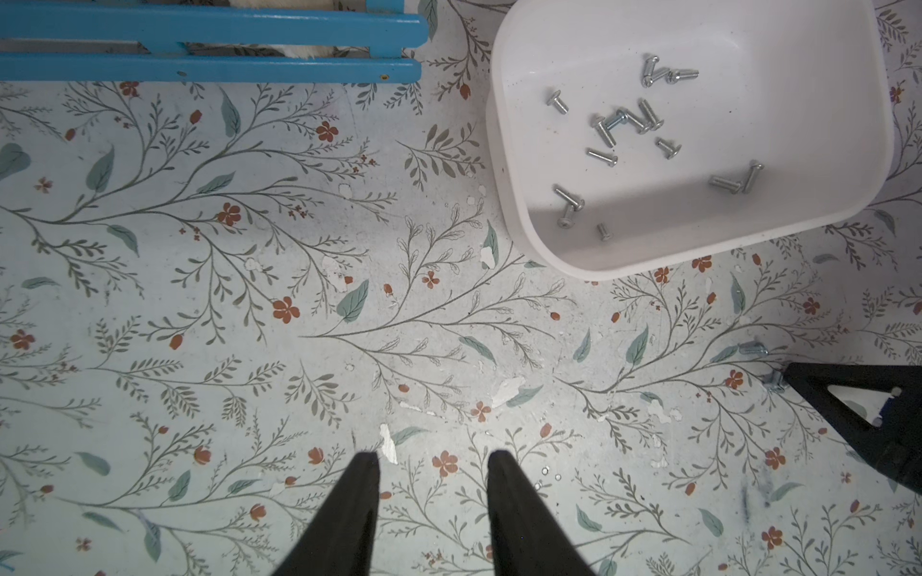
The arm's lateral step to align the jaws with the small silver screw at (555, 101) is 9 cm right.
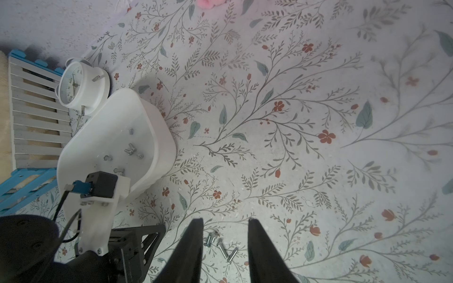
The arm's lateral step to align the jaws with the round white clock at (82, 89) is 31 cm left.
